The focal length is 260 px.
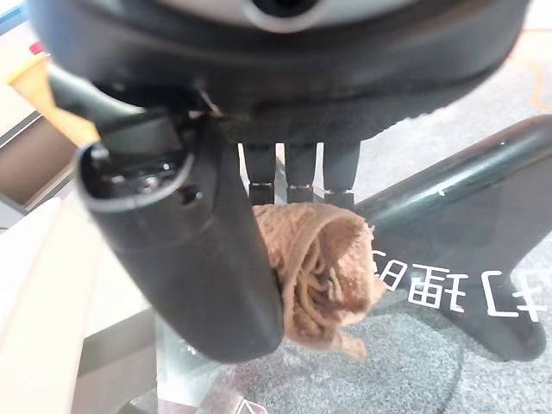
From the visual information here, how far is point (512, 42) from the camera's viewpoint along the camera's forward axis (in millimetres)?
48

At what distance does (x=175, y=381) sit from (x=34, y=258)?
0.548ft

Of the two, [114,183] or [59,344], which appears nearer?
[114,183]

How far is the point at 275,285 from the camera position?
75 millimetres

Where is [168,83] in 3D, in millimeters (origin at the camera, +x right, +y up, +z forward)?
(-19, 24, 47)

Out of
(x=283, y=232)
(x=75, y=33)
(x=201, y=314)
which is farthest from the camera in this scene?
(x=283, y=232)

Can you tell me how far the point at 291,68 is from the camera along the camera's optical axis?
0.046 metres

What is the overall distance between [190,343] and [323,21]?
0.251 ft

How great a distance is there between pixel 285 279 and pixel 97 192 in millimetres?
52

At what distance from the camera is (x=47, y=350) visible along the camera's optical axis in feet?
0.631

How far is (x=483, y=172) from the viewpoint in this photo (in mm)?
183

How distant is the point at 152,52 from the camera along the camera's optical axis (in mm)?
42

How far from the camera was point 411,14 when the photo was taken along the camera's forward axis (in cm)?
4.0

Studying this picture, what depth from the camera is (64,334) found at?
0.700 feet

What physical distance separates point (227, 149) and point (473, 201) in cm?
19.2

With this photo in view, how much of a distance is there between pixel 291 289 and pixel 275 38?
0.062 m

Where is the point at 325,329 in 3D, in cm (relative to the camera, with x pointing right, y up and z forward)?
(1.8, -4.0, 9.1)

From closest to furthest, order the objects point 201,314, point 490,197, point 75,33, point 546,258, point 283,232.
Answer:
point 75,33 < point 201,314 < point 283,232 < point 546,258 < point 490,197

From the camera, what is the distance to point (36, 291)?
0.213 metres

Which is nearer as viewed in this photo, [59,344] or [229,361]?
[229,361]

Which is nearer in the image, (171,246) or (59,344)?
(171,246)

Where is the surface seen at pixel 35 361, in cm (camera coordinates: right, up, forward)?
(-16.8, -10.3, 18.0)
